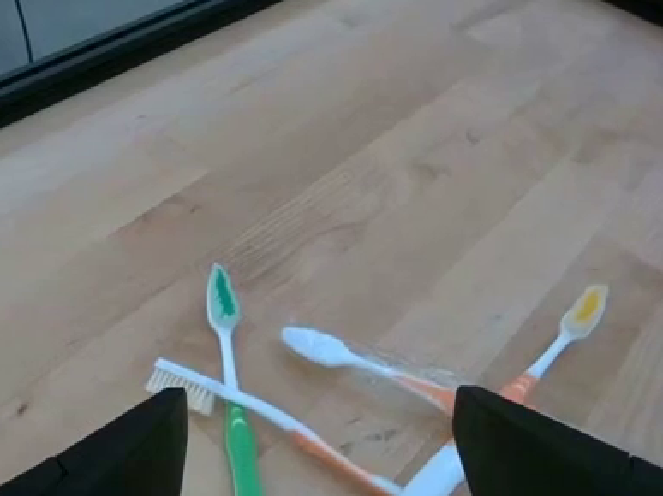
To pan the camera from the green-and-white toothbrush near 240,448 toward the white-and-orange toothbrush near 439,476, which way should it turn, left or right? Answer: Right
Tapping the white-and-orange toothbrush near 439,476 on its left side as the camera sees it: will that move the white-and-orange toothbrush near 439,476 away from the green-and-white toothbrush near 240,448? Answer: Yes
